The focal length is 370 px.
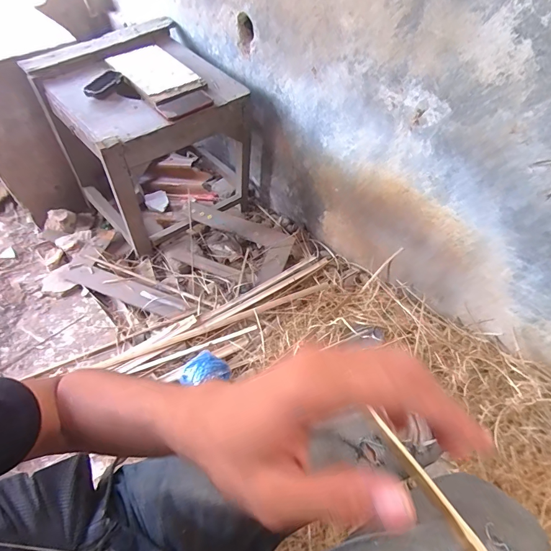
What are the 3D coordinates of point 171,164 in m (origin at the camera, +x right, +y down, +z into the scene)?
(-0.396, -0.425, 1.395)

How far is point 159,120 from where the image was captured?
0.883 meters

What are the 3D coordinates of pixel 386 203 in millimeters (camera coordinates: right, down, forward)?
(281, -182, 930)

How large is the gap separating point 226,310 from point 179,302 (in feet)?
0.461

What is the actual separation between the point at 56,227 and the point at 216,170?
604 mm

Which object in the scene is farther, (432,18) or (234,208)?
(234,208)

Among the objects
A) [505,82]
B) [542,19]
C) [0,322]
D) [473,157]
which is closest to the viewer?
[542,19]

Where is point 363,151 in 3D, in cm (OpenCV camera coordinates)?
(21.4, -30.3, 89.0)

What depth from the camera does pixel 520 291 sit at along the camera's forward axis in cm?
80.3

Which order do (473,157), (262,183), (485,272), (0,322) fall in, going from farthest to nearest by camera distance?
1. (262,183)
2. (0,322)
3. (485,272)
4. (473,157)

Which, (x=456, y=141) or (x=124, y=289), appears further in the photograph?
(x=124, y=289)

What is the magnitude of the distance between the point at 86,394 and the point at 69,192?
113.1cm

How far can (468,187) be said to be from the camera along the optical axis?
756mm

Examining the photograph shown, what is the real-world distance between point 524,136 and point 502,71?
11.4 centimetres

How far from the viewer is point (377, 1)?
67.4cm

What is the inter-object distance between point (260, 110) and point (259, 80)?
7.6 centimetres

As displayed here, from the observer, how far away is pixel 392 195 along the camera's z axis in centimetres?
90.5

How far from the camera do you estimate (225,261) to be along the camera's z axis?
45.87 inches

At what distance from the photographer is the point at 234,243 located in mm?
1224

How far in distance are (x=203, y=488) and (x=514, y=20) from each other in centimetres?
77.6

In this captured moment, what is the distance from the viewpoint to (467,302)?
93.8cm

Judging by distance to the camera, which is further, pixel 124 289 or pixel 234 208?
pixel 234 208

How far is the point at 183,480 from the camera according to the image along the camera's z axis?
434 millimetres
